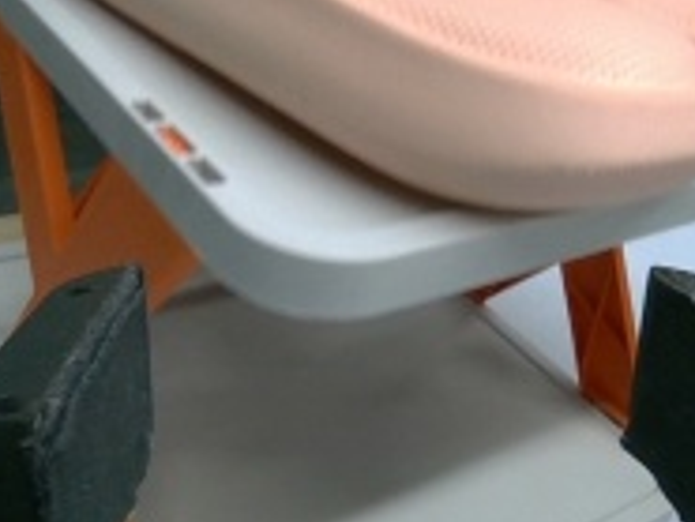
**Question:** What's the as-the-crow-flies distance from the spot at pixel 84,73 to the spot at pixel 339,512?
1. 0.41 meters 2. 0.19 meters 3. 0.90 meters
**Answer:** 2

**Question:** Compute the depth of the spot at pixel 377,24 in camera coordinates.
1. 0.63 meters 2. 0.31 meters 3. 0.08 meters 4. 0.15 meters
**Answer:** 4

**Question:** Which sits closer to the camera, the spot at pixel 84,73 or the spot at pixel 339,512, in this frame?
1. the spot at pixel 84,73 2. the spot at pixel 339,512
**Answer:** 1

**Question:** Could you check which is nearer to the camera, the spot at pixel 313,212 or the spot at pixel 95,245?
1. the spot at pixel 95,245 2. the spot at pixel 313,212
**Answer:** 2

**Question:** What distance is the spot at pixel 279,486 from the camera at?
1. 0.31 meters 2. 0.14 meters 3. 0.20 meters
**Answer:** 1

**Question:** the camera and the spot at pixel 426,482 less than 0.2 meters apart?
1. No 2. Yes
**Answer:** 1

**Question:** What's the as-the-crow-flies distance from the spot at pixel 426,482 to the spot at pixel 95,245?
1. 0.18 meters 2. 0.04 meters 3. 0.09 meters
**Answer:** 1

